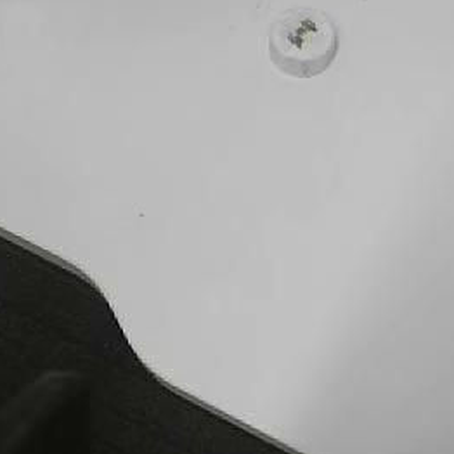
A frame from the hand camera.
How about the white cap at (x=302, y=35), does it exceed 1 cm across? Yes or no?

yes

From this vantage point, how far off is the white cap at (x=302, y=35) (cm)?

about 38.1 cm

